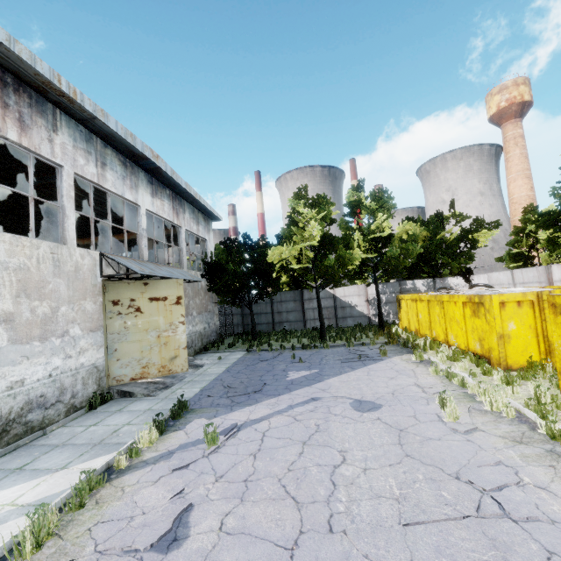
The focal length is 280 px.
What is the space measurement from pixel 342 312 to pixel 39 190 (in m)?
22.8

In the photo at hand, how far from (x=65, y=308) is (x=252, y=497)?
8076 mm

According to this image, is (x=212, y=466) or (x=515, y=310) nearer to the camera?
(x=212, y=466)

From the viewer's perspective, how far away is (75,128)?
986 centimetres

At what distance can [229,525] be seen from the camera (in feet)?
13.0

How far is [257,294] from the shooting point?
19406 mm

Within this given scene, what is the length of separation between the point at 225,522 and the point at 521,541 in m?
3.73

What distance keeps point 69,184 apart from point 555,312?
1479 centimetres

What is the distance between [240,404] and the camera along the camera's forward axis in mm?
8547

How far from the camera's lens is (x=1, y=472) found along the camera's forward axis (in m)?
5.81

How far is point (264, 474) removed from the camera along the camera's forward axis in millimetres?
5031

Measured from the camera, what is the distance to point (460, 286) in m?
24.3

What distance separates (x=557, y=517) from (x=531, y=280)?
60.3 feet

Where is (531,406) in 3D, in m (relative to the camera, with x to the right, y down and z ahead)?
(5.63, 2.82, 6.29)

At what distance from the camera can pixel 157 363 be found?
11078mm

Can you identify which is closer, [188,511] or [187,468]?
[188,511]

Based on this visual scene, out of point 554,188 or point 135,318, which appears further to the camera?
point 554,188

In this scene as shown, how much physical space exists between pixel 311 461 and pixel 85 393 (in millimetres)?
8074

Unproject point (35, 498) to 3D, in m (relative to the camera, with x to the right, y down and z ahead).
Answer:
(-4.28, 3.80, 4.90)

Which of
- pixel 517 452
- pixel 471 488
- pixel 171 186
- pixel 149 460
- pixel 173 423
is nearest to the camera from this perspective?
pixel 471 488

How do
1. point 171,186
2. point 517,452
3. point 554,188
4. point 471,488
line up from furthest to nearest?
point 554,188 > point 171,186 > point 517,452 > point 471,488

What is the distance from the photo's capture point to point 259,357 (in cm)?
1541

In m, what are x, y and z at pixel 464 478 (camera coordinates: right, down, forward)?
(2.92, 3.14, 4.46)
